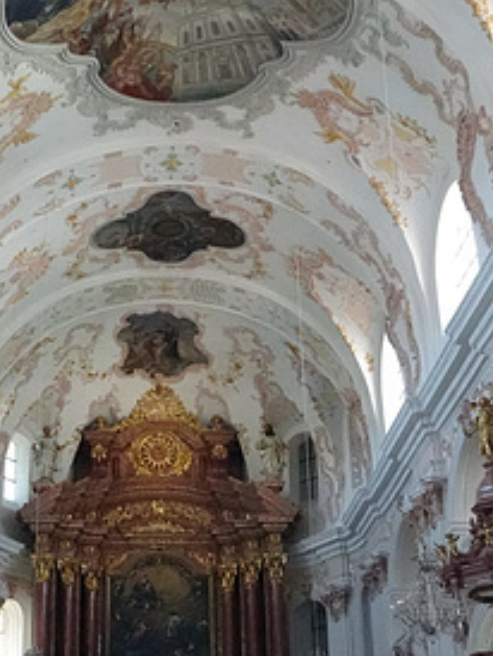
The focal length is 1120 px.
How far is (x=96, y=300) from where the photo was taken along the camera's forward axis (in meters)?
26.2

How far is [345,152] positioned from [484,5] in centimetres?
463

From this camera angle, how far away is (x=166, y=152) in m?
21.1

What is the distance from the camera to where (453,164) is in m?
18.2

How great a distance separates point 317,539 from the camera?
27.3m

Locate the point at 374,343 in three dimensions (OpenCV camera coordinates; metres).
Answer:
(2.64, 0.36, 23.66)

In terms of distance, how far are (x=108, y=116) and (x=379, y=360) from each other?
7829 mm

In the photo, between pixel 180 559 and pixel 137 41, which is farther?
pixel 180 559

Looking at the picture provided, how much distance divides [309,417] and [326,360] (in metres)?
2.34

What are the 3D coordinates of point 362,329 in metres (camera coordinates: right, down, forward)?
(2.41, 0.06, 23.83)

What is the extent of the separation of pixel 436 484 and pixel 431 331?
8.56 feet

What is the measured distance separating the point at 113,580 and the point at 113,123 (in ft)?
41.3

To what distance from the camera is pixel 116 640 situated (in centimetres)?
2695

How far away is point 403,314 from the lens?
67.9 ft

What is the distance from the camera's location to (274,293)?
2534 cm

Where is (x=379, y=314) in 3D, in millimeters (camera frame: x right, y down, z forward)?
(2651, -227, 23002)

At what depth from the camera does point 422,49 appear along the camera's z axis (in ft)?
56.0

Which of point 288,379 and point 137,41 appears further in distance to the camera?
point 288,379

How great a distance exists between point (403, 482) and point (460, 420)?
13.4 feet

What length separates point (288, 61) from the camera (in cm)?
1845
